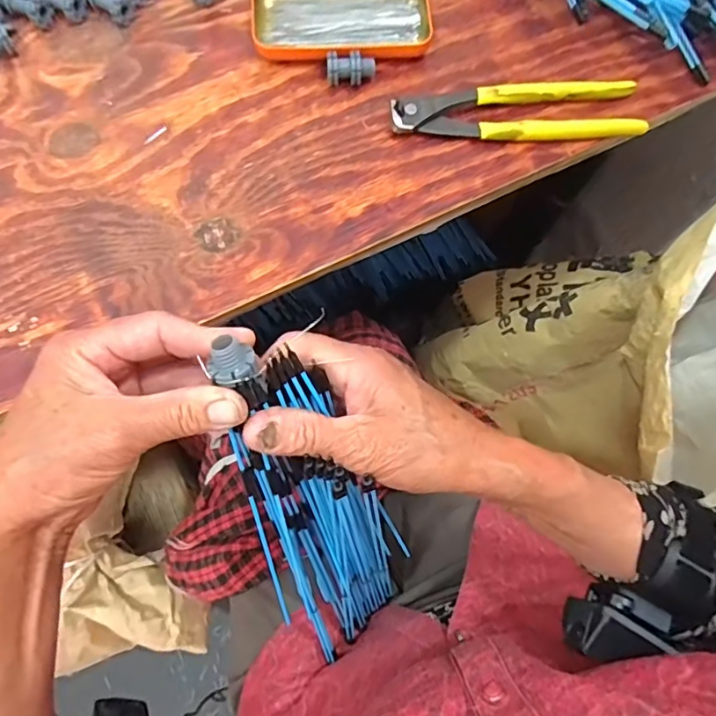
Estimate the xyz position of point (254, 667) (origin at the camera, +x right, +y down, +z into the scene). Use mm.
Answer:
(-90, 269, 475)

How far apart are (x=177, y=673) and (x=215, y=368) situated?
965 mm

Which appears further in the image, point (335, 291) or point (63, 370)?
point (335, 291)

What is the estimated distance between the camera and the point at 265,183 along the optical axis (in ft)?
1.37

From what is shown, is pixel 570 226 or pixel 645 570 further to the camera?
pixel 570 226

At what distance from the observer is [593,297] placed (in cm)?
64.8

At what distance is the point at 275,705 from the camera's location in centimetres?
45.6

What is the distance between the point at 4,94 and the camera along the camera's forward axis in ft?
1.43

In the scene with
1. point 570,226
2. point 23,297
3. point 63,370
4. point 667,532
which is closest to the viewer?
point 63,370

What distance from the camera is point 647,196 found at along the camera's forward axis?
0.98 metres

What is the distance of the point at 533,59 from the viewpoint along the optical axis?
1.522 ft

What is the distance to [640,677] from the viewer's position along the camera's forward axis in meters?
0.28

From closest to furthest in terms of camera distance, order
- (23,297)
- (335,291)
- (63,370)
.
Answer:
(63,370)
(23,297)
(335,291)

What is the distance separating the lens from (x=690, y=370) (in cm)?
65.8

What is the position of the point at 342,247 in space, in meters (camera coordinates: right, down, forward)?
(-0.011, -0.082, 0.404)

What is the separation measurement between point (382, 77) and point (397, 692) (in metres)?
0.45

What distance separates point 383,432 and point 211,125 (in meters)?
0.30

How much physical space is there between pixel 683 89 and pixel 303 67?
1.068 feet

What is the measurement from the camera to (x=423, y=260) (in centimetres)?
101.7

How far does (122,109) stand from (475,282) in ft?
2.15

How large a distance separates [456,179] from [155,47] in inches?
10.76

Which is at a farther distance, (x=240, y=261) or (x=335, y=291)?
(x=335, y=291)

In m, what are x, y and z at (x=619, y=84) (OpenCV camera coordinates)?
(0.215, -0.225, 0.447)
